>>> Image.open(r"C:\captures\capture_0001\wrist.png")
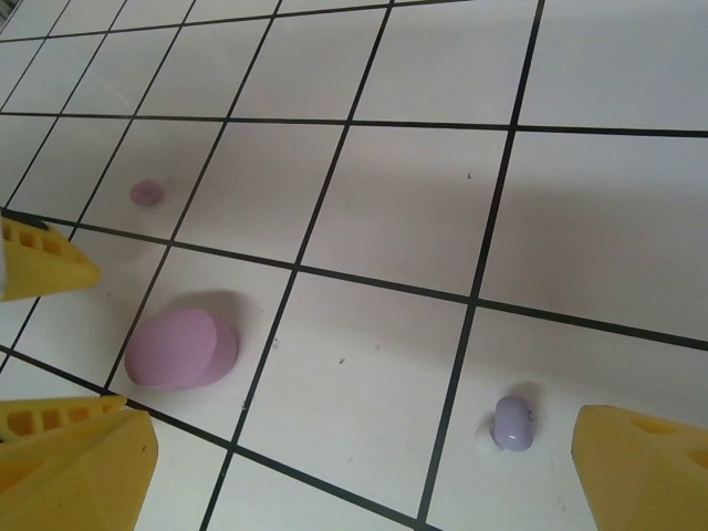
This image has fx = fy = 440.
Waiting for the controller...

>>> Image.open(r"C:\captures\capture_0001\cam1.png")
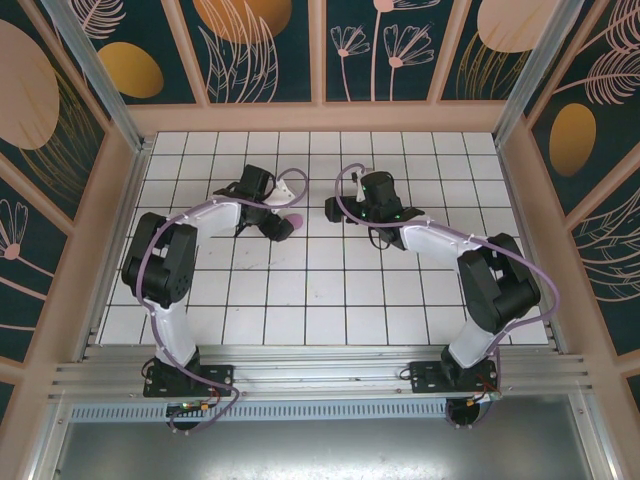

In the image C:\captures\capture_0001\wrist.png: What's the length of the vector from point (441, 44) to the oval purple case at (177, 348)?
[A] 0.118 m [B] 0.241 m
B
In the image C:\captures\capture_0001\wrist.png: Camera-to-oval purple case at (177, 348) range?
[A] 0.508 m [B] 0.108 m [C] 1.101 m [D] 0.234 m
D
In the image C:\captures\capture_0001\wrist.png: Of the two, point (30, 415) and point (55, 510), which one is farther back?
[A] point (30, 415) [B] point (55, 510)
A
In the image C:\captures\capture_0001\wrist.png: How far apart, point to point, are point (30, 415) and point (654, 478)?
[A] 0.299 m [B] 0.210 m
B
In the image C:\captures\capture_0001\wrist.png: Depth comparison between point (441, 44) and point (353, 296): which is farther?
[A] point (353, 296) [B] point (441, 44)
B
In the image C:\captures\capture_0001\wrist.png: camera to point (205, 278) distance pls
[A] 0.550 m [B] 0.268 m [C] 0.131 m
B
